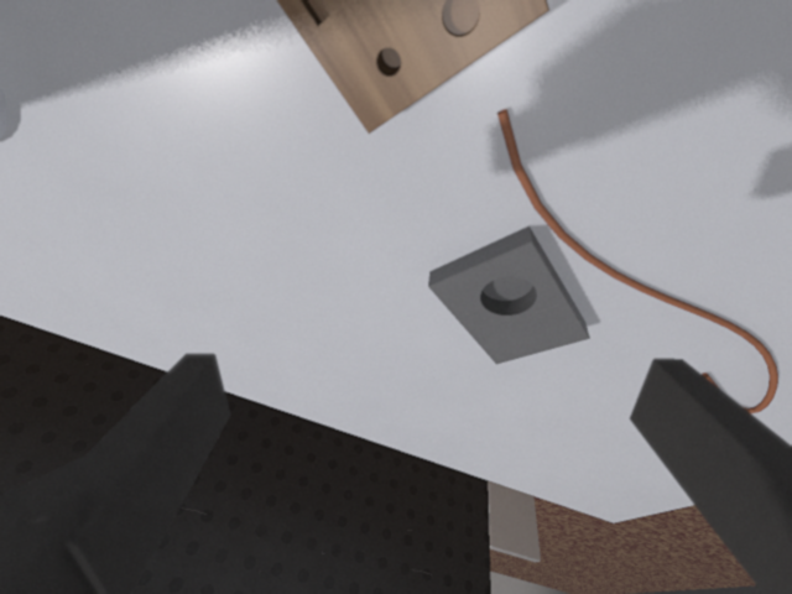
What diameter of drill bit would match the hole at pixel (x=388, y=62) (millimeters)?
8 mm
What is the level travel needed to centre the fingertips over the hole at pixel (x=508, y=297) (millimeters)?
68 mm
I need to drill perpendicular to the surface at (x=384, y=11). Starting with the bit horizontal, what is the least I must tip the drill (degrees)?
90°
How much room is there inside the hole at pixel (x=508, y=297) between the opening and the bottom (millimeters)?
12 mm
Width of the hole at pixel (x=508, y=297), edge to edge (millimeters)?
29 mm
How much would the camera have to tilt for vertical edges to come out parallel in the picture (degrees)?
44°
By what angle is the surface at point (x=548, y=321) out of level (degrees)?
0°
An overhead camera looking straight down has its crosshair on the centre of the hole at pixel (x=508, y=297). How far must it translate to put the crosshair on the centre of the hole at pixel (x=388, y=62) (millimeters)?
124 mm
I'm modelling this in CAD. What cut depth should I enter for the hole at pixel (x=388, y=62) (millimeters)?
12 mm
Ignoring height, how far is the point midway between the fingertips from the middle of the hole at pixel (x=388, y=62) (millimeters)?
56 mm
